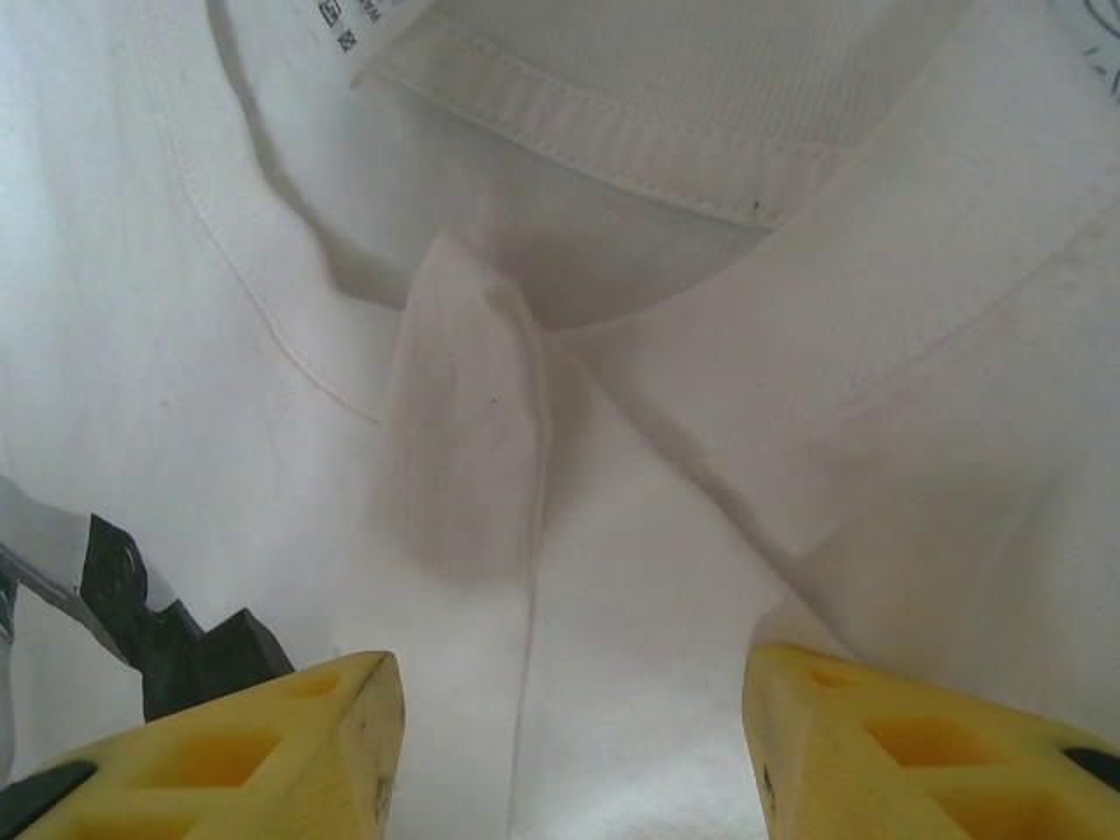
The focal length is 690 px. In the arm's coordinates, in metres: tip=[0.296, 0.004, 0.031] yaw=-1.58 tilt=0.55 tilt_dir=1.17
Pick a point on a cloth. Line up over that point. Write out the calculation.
Cloth: pixel (842, 447)
Going straight down, the gripper lands at: (631, 617)
Gap right in the image ≈ 0.030 m
Gap up in the image ≈ 0.031 m
Image right, in the arm's axes = (cos(yaw), sin(yaw)) = (cos(-1.58), sin(-1.58)) = (-0.009, -1.000)
Image up, in the arm's axes = (-sin(yaw), cos(yaw)) = (1.000, -0.009)
Move = gap right * image right + gap up * image up = 0.030 * (-0.009, -1.000) + 0.031 * (1.000, -0.009) = (0.031, -0.030) m
Goal = tip + move = (0.296, 0.004) + (0.031, -0.030) = (0.327, -0.026) m
Length of the move = sqrt(0.031^2 + (-0.030)^2) = 0.043 m
Already lined up (within 0.02 m)? 0.043 >= 0.02, so no
